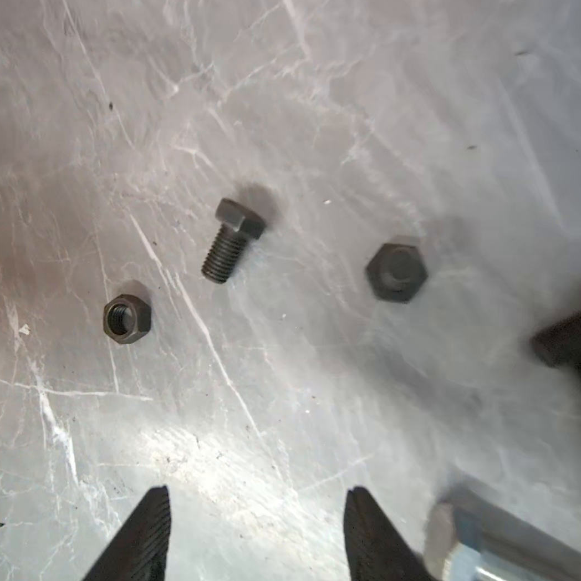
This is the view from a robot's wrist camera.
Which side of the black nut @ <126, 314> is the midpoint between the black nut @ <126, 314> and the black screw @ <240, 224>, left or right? right
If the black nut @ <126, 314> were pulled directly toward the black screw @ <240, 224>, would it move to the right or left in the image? right
